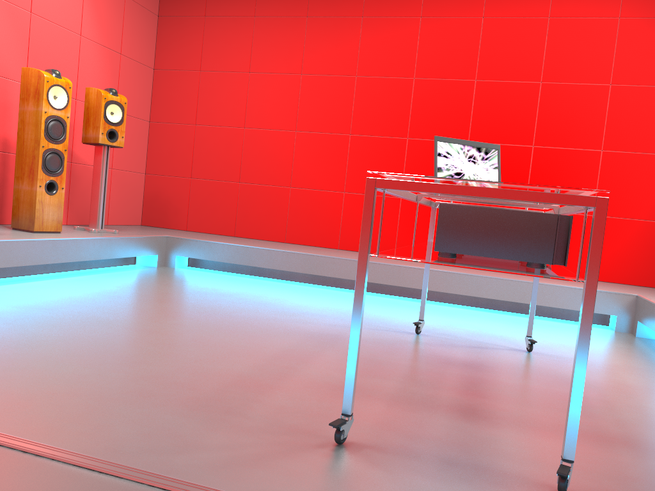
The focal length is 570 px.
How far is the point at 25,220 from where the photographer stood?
11.9 feet

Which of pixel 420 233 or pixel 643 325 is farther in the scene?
pixel 420 233

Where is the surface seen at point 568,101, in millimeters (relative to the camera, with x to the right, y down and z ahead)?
(1871, -1113, 4396)

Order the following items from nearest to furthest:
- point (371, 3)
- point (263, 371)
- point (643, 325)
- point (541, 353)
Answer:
point (263, 371) → point (541, 353) → point (643, 325) → point (371, 3)

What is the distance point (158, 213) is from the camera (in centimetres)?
546

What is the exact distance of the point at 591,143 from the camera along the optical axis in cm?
436

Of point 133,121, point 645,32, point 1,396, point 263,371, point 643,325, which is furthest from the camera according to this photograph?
point 133,121

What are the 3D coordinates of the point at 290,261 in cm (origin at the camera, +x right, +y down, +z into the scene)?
(-27, 12, 424)

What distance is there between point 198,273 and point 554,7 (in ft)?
11.3

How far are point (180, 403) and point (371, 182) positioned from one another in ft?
2.70

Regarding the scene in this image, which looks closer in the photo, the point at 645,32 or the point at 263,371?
the point at 263,371

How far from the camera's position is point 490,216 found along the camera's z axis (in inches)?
63.8

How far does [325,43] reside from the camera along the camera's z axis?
493 centimetres

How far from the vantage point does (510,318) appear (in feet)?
12.3

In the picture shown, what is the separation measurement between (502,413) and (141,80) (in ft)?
15.2

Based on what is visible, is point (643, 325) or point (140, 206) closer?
point (643, 325)

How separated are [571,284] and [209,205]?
3.18 m

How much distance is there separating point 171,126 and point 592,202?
15.5 feet

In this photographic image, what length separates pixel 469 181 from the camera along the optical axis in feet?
4.37

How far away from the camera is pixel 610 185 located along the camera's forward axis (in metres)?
4.33

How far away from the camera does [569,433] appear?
129 cm

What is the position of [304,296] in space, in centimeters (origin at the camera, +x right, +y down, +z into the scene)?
(-15, 34, 374)

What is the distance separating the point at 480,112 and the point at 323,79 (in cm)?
137
